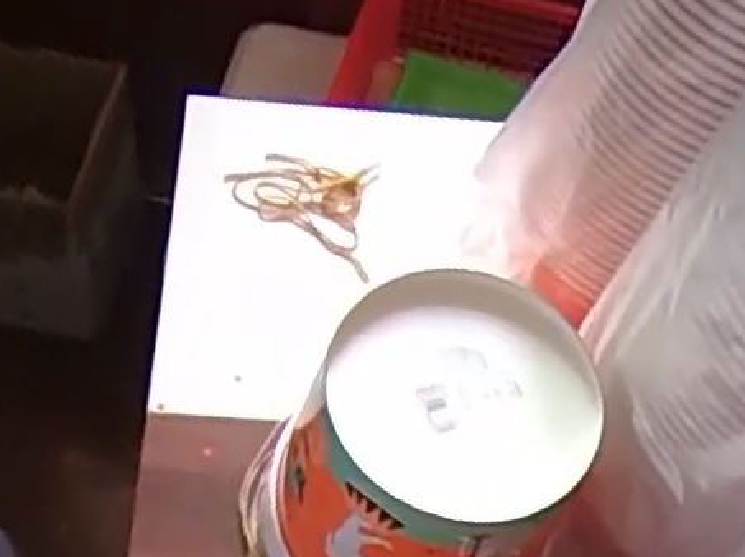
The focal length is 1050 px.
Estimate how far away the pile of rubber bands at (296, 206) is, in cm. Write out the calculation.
Endpoints: (224, 176), (377, 176)
True size ≈ 11.4 cm
Size in the image = 377 - 224 = 153 px
Depth = focal length · true size / size in the image = 1050 · 11.4 / 153 = 78.2 cm
